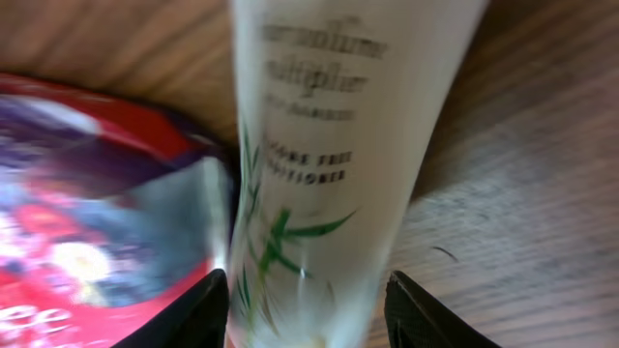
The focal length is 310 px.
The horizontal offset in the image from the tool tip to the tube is 1.0 cm right.
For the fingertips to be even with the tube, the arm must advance 1.0 cm.
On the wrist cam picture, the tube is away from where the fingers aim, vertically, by 6.3 cm up.
